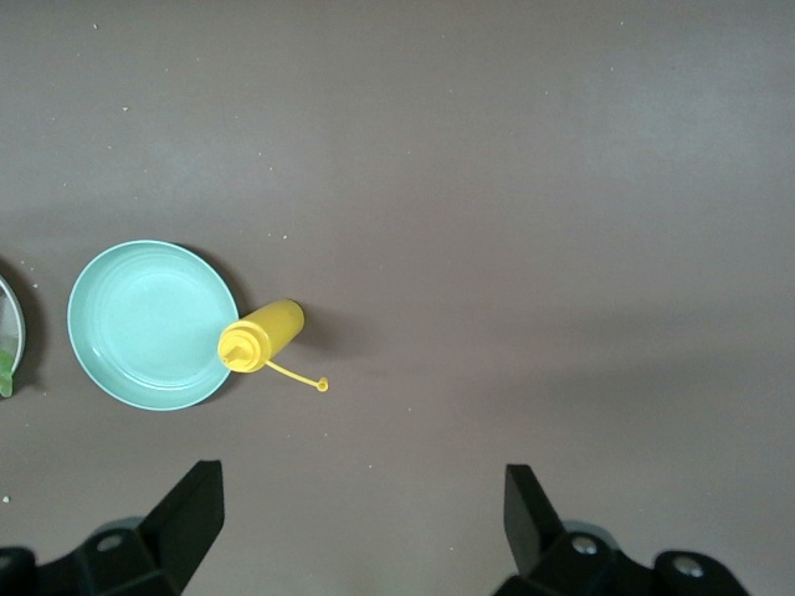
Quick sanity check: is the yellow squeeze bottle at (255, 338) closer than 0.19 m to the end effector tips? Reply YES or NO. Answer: NO
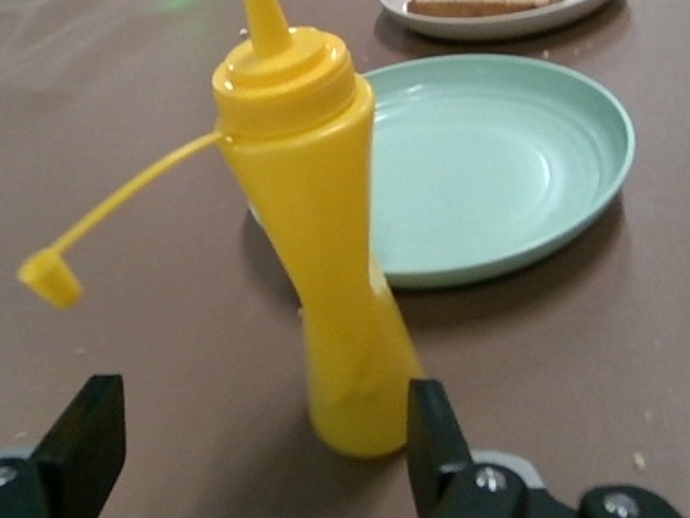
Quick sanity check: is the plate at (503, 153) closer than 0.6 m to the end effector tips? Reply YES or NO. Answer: YES
